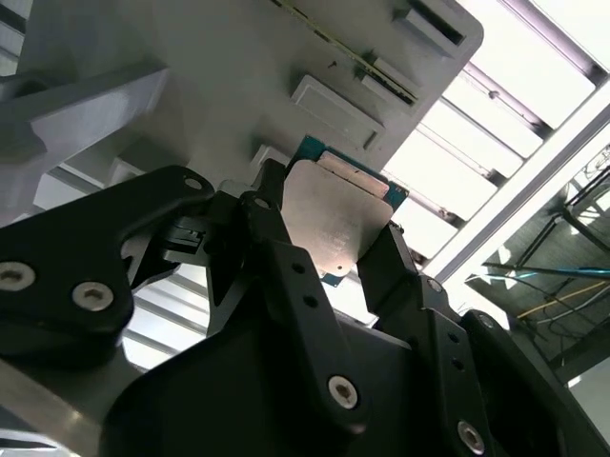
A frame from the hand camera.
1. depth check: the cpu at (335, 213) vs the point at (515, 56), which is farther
point at (515, 56)
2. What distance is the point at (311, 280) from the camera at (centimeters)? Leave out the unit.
8.7
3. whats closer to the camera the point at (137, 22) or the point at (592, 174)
point at (137, 22)
